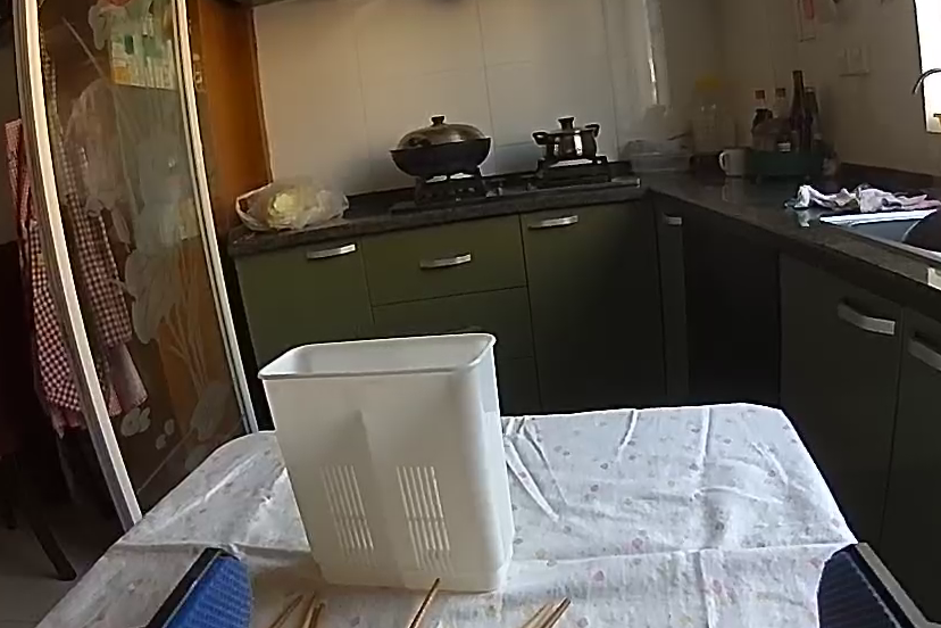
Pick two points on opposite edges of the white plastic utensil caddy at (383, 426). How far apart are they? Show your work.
Real span: about 16.6 cm
Endpoints: (375, 339), (400, 586)
Span in the image = sqrt((400 - 375)^2 + (586 - 339)^2) = 248 px
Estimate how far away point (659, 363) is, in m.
2.19
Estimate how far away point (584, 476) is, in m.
0.58
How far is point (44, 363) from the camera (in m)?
1.37
